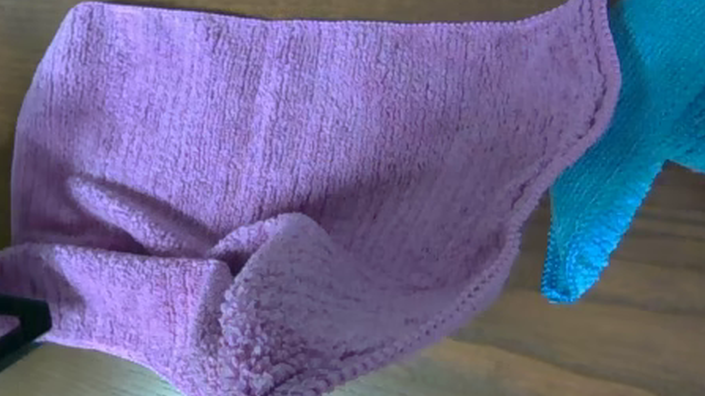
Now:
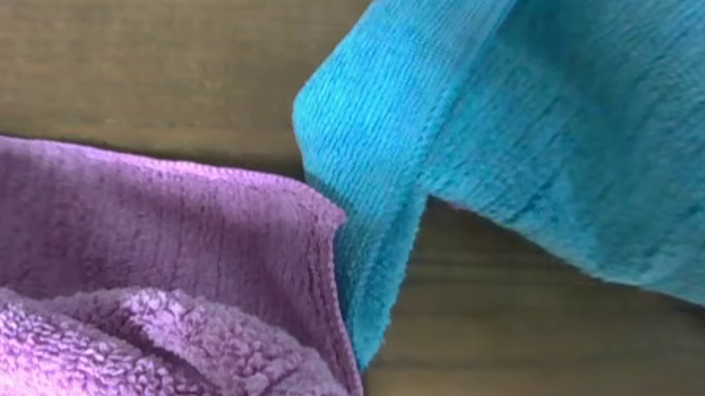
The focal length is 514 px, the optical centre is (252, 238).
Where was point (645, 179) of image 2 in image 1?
out of view
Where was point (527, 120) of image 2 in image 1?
out of view
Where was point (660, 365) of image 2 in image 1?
out of view
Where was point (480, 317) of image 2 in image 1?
[701, 271]
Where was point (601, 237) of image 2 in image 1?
out of view
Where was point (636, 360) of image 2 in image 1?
out of view
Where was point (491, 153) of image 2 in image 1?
out of view
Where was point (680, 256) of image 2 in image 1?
out of view
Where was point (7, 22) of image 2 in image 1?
out of view
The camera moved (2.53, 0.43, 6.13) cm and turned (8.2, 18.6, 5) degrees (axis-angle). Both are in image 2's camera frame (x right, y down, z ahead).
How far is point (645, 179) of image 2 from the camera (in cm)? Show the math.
Match in image 1: out of view, so can't triangulate
Estimated depth ≈ 14.1 cm
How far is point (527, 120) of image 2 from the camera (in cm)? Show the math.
Match in image 1: out of view, so can't triangulate
Estimated depth ≈ 15.0 cm
